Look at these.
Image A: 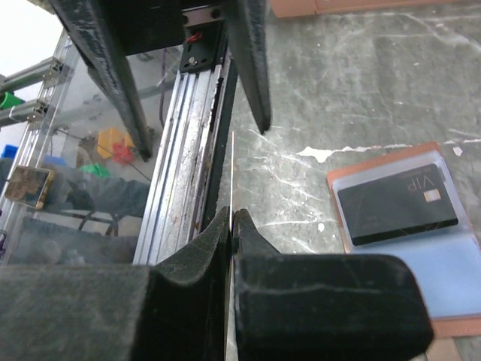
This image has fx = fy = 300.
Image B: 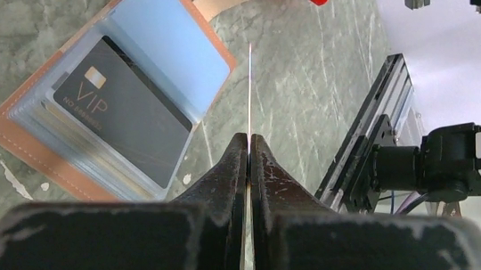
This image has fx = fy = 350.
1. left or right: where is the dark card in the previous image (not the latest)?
Right.
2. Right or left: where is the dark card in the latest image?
Left.
